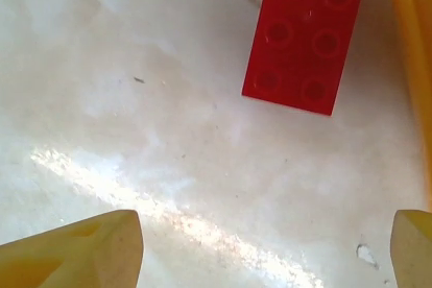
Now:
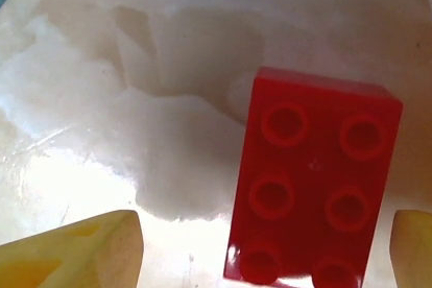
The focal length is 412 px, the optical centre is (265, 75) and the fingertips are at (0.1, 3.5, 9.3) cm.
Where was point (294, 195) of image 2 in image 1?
[293, 33]
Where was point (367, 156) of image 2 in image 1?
[340, 7]
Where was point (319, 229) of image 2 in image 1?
[307, 57]
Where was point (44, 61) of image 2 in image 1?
out of view
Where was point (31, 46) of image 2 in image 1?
out of view
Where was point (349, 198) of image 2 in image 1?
[327, 36]
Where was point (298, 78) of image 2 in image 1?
out of view
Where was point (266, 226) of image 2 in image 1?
[273, 54]
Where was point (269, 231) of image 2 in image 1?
[275, 59]
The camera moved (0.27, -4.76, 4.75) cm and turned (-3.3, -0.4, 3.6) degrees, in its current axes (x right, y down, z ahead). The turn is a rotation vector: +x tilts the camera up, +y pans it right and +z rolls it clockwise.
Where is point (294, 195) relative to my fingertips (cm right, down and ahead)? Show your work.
In image 1: (293, 33)
Lens distortion: small
Without the rotation = (293, 33) rotated by (3.3, 0.4, -3.6) degrees = (293, 7)
Shift in y = 7 − 195 = -188 px
Pixels from centre = 7 − 75 = -68 px
Depth = (focal length × move down − pixels from centre × move ahead) / shift = (412 × (-4.76) − (-68) × 4.75) / (-188) = (-1961.12 − (-323)) / (-188) = -1638.12 / (-188) = 8.7 cm
Right of the camera = (x − centre x) × depth / focal length = (294 − 265) × 8.7 / 412 = 0.6 cm
Down from the camera = (y − centre y) × depth / focal length = (195 − 75) × 8.7 / 412 = 2.5 cm
Offset = (right, down, depth) − fingertips = (0.6, 2.5, 8.7) − (0.1, 3.5, 9.3) = (0.5, -1.0, -0.6) cm
Between the fingers? maybe
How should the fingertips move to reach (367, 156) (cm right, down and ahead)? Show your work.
In image 1: (340, 7)
Lens distortion: small
Without the rotation = (340, 7) rotated by (3.3, 0.4, -3.6) degrees = (339, -22)
Shift in y = -22 − 156 = -178 px
Pixels from centre = -22 − 75 = -97 px
Depth = (focal length × move down − pixels from centre × move ahead) / shift = (412 × (-4.76) − (-97) × 4.75) / (-178) = (-1961.12 − (-460.75)) / (-178) = -1500.37 / (-178) = 8.4 cm
Right of the camera = (x − centre x) × depth / focal length = (367 − 265) × 8.4 / 412 = 2.1 cm
Down from the camera = (y − centre y) × depth / focal length = (156 − 75) × 8.4 / 412 = 1.7 cm
Offset = (right, down, depth) − fingertips = (2.1, 1.7, 8.4) − (0.1, 3.5, 9.3) = (2.0, -1.8, -0.9) cm
Between the fingers? no
